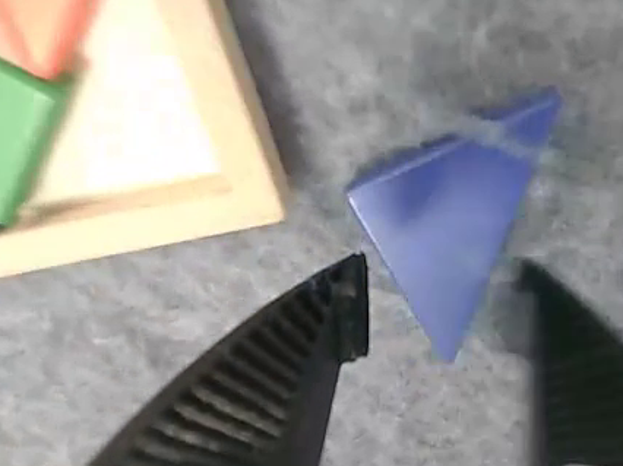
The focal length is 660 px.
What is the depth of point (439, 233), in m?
0.133
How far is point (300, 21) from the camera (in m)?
0.124
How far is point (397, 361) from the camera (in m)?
0.160
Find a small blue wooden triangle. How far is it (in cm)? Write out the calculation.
Location: (445, 208)
Edge pixels: (368, 169), (509, 229)
Size in the image = sqrt((509 - 368)^2 + (229 - 169)^2) = 153 px
Actual size: about 3.1 cm
Distance = focal length * actual size / size in the image = 660 * 3.1 / 153 = 13.4 cm
